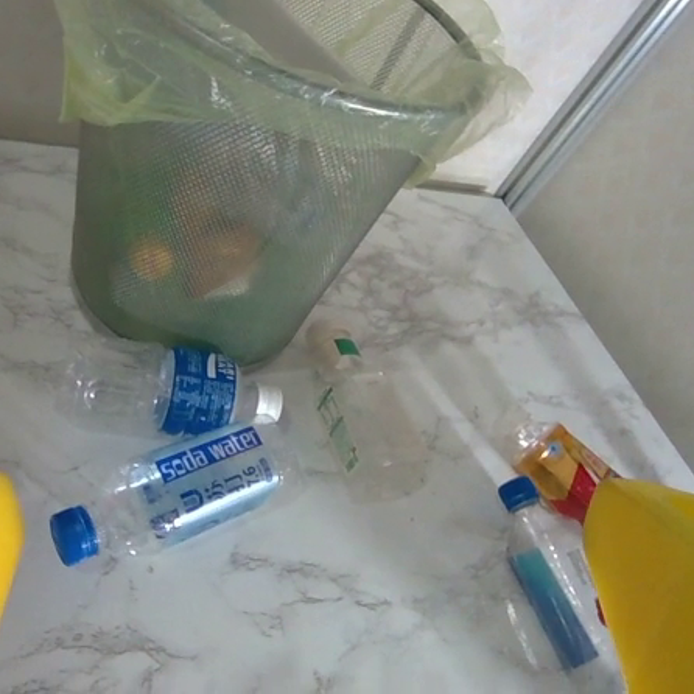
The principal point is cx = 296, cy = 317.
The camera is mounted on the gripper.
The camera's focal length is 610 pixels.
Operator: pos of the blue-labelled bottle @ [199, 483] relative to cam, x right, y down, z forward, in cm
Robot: [-6.2, 10.5, 38.8]
